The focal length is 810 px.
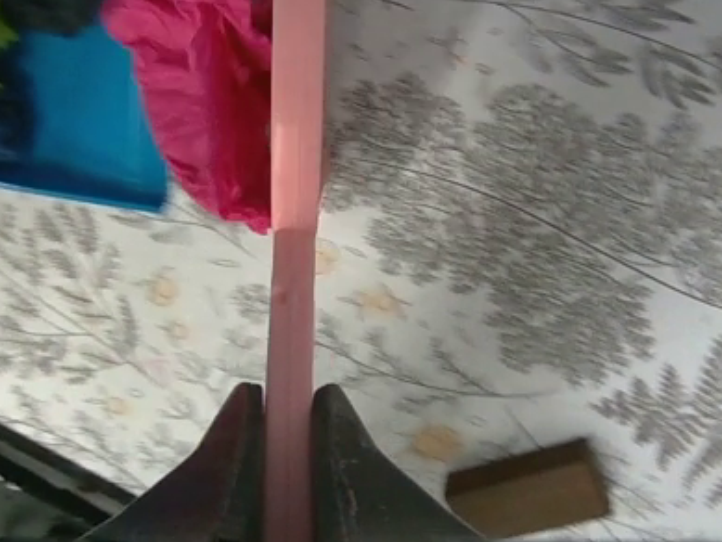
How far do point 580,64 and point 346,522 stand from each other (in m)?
0.21

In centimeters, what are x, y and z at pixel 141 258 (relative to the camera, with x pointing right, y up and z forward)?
(-8.9, 0.5, 32.0)

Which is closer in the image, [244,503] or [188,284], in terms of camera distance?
[244,503]

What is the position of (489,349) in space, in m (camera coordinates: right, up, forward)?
(0.048, -0.030, 0.311)

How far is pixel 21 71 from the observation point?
291mm

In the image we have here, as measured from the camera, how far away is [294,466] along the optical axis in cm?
10.6

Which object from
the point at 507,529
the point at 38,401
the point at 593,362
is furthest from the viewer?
the point at 38,401

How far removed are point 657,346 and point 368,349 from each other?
107 mm

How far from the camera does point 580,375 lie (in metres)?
0.31

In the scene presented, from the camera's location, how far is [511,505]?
0.32 meters

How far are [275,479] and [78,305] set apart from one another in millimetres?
256

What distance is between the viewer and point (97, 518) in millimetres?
391

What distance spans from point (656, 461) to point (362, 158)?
6.47 inches

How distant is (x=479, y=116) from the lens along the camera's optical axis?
275 mm

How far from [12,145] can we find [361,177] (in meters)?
0.13

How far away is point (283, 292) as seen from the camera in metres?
0.12

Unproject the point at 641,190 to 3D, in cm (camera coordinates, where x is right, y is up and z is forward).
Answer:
(9.2, 2.7, 27.6)

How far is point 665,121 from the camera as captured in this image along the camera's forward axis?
0.873 ft

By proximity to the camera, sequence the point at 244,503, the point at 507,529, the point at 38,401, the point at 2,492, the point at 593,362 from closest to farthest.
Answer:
the point at 244,503, the point at 593,362, the point at 507,529, the point at 38,401, the point at 2,492

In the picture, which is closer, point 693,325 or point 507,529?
point 693,325

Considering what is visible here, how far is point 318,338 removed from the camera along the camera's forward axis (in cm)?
32.2

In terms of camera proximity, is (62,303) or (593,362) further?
(62,303)

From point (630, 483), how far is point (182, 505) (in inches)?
10.87
